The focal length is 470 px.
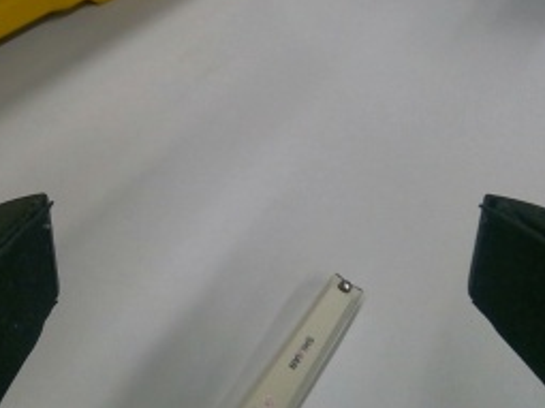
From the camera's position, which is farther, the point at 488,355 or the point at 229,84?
the point at 229,84

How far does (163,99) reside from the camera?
0.733 ft

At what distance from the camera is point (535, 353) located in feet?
0.281

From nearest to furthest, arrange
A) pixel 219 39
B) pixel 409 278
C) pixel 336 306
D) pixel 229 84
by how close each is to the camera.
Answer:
pixel 336 306 → pixel 409 278 → pixel 229 84 → pixel 219 39

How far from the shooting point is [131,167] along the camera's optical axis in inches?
7.70

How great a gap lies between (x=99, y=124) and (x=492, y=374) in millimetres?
185

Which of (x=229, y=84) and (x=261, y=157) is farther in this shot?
(x=229, y=84)

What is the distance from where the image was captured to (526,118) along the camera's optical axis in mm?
253

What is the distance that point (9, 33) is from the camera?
0.735ft

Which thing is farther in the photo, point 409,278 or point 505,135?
point 505,135

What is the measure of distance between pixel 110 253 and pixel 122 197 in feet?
0.086

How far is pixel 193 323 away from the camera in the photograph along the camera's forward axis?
0.526 ft

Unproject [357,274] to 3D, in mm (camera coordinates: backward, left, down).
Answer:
(-183, -32, 27)

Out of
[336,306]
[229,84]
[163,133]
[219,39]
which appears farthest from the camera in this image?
[219,39]

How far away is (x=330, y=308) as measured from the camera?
6.20 inches

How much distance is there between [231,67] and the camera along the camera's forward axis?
0.805ft

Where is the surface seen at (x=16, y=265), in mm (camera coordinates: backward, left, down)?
(-73, 43, 10)

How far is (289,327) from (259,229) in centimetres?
4.1

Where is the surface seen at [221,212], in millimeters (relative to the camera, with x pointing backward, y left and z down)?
(-190, 21, 3)

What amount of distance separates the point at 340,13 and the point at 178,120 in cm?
13.8

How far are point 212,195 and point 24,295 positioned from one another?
0.120 metres

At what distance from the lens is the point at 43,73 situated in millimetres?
222

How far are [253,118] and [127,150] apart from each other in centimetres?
6.3
